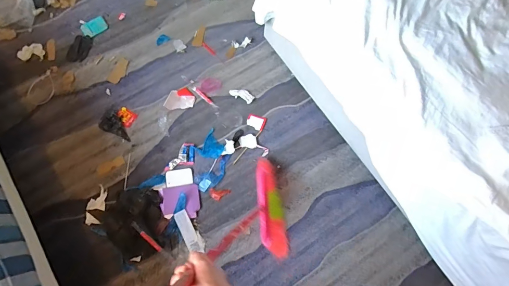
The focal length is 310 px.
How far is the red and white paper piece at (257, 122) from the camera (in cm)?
127.9
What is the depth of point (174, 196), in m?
1.13
